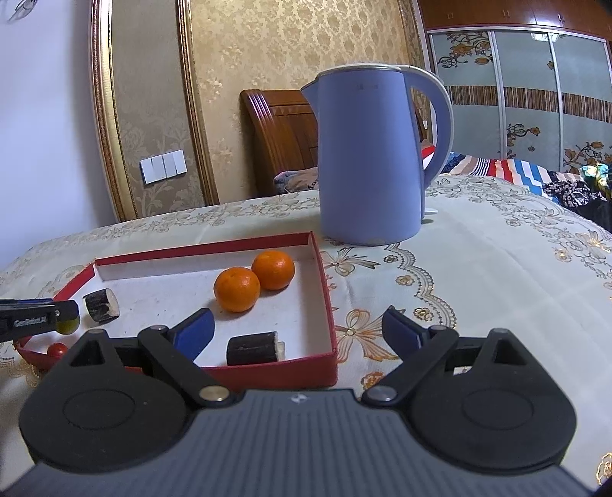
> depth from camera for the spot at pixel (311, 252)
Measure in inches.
13.1
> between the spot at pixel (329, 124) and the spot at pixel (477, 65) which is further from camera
spot at pixel (477, 65)
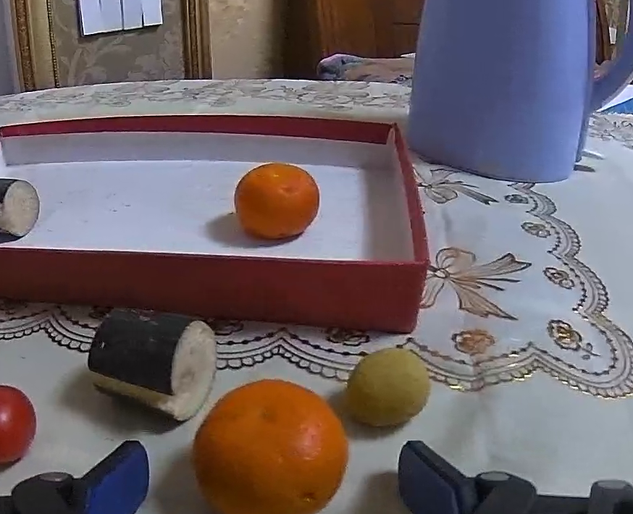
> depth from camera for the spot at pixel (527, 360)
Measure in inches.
8.3
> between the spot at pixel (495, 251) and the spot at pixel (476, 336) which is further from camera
spot at pixel (495, 251)
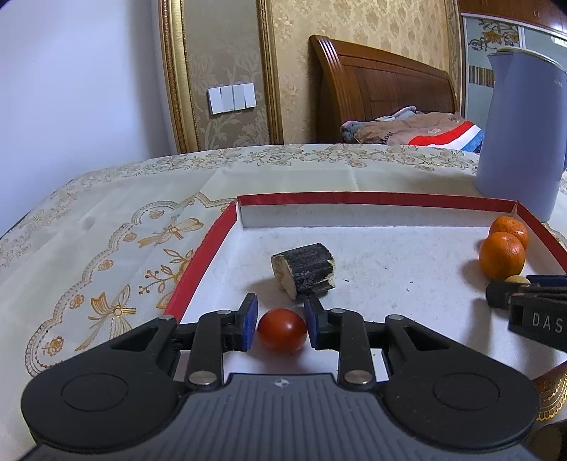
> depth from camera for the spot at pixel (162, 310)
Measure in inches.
7.2
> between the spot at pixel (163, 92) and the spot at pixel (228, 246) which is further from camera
spot at pixel (163, 92)
